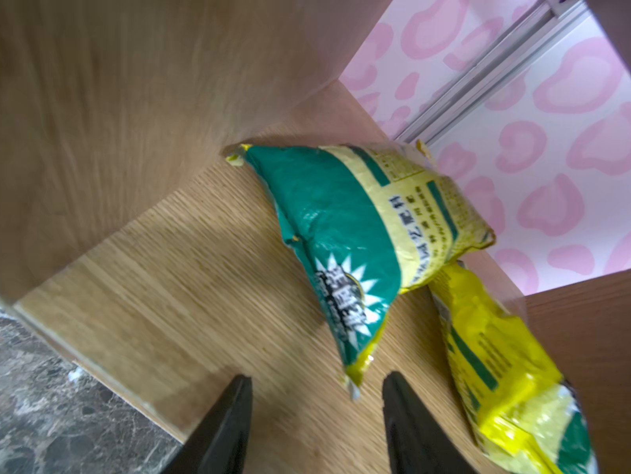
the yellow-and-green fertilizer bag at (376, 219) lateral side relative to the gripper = right
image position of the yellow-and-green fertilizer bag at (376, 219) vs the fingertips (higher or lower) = higher
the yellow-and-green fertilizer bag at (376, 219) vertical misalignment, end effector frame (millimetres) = up by 44
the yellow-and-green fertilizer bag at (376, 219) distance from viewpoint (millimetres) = 113
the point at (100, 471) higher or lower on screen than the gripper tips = lower
